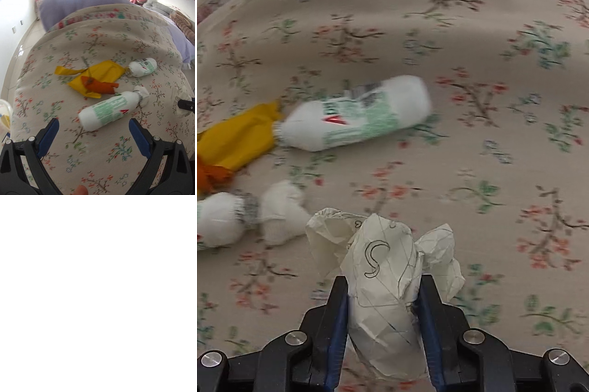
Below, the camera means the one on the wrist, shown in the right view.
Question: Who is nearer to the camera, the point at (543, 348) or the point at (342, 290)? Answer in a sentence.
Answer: That would be the point at (342, 290).

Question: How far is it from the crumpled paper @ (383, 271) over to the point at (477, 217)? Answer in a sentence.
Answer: My estimate is 3.6 inches.

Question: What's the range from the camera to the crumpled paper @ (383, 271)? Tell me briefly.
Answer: Close to 4.2 inches.

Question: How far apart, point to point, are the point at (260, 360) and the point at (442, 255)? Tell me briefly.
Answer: About 3.6 inches apart.

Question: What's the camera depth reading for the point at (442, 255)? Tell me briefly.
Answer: Depth: 5.1 inches.

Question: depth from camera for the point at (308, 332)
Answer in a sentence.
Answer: The point at (308, 332) sits about 3.1 inches away.

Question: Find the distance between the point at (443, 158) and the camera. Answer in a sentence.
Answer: It's roughly 7.7 inches from the lens.

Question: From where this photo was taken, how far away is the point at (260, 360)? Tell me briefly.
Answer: 2.4 inches, roughly.

